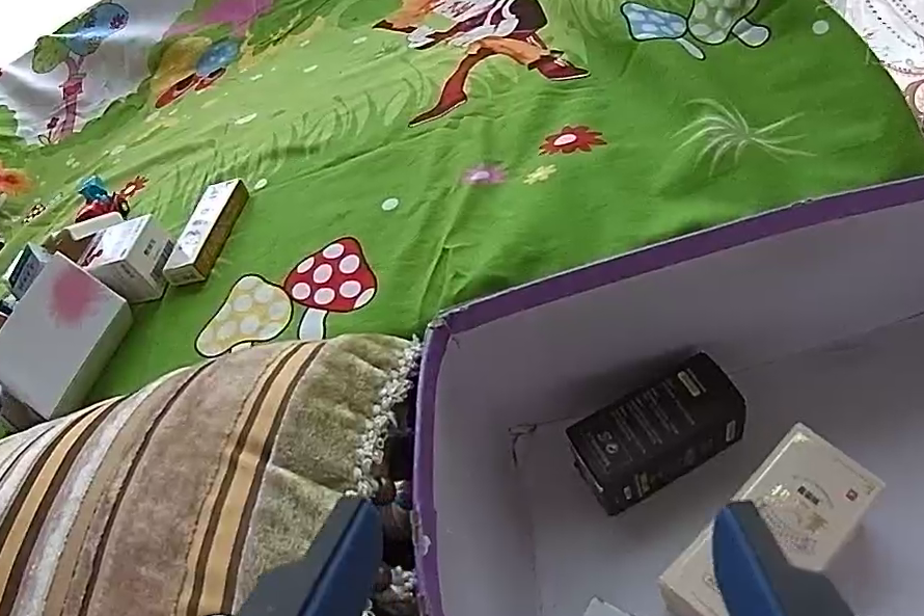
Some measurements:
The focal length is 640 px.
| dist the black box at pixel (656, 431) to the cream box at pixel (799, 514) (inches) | 3.1 |
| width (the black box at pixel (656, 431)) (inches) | 2.0 |
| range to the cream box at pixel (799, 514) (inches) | 9.7 |
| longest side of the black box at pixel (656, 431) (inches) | 3.4 |
